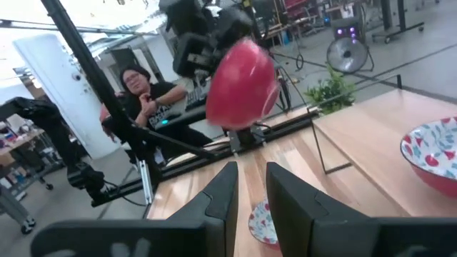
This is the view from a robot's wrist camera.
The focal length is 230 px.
**What's the forward offset of the bowl at pixel (427, 145) from the fingertips along the tool axis? Answer in a sentence.**
The forward offset of the bowl at pixel (427, 145) from the gripper's fingertips along the approach axis is 15.5 centimeters.

**How far left or right of the fingertips is the bowl at pixel (427, 145)? Answer in a sentence.**
Compared with the fingertips, the bowl at pixel (427, 145) sits off to the side by 22.7 centimeters to the right.

